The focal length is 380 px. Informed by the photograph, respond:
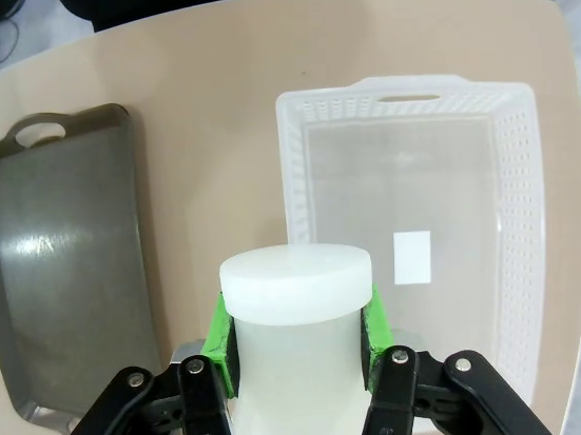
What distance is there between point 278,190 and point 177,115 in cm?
13.2

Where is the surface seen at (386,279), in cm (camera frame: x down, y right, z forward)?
(6.0, 9.3, 35.8)

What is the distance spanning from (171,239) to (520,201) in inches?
13.40

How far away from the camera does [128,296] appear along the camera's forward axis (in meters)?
0.388

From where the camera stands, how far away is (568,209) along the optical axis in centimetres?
33.2

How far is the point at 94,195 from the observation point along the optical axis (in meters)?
0.386

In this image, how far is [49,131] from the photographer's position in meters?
0.385

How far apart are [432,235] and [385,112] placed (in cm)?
12.6

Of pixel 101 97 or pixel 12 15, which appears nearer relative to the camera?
pixel 101 97

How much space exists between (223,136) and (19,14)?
1903 mm

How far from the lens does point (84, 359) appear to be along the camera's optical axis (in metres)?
0.403

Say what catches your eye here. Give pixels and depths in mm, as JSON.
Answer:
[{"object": "small white label", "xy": [412, 257], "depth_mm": 354}, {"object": "flask", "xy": [293, 290], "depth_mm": 116}]

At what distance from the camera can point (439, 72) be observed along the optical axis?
34.1 centimetres

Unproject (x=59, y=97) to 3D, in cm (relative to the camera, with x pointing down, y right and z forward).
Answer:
(-14.8, -28.1, 39.0)

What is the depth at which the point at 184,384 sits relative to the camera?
0.098 meters

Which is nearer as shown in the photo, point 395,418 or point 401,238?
point 395,418

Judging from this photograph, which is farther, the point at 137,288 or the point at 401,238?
the point at 137,288

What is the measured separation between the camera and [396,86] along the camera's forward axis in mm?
277
